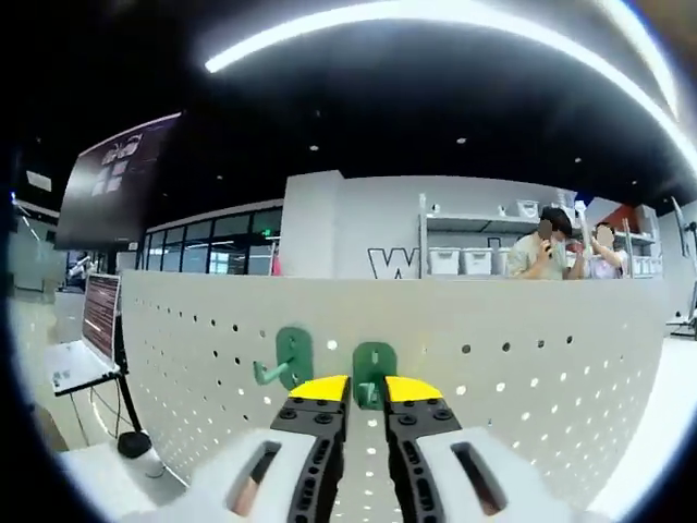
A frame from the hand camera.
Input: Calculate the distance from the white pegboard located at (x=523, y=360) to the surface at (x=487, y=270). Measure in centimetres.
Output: 210.7 cm
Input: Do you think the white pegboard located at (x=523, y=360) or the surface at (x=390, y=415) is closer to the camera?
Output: the surface at (x=390, y=415)
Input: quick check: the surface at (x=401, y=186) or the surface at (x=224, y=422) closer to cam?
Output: the surface at (x=224, y=422)
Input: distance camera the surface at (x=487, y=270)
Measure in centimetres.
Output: 192.0 cm
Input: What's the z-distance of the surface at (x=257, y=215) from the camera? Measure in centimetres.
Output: 353.6 cm
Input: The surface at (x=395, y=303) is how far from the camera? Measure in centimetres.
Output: 12.4 cm
